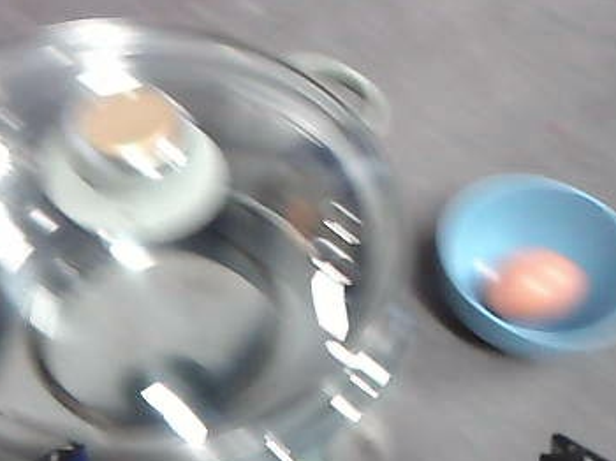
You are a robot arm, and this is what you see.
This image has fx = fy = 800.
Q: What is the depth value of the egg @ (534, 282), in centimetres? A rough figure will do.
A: 47 cm.
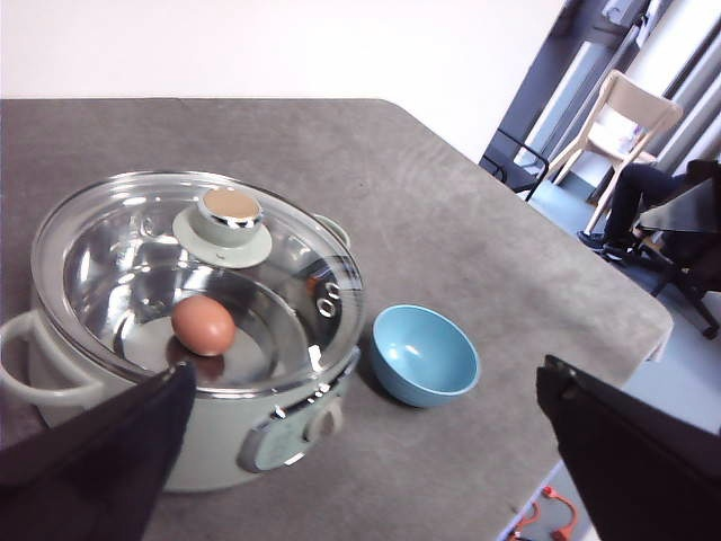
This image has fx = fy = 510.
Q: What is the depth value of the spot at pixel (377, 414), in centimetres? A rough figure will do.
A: 51 cm.
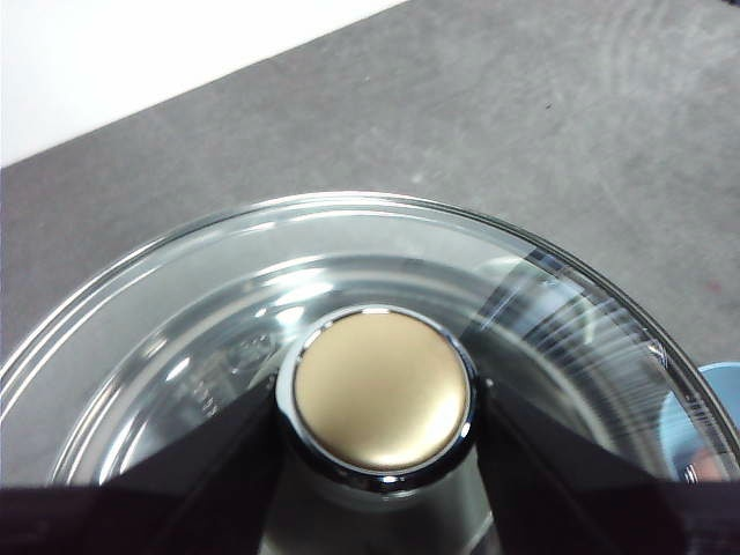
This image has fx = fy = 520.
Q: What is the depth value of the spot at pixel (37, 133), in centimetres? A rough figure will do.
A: 53 cm.
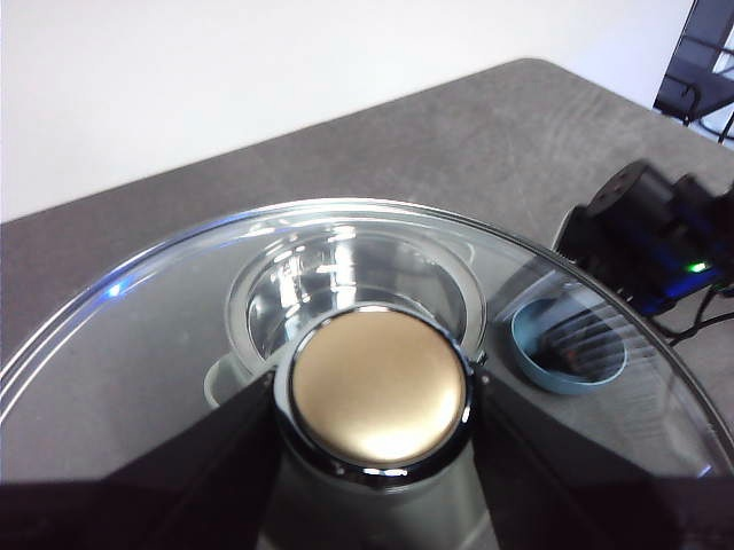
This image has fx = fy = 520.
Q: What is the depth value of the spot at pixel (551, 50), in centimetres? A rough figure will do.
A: 121 cm.
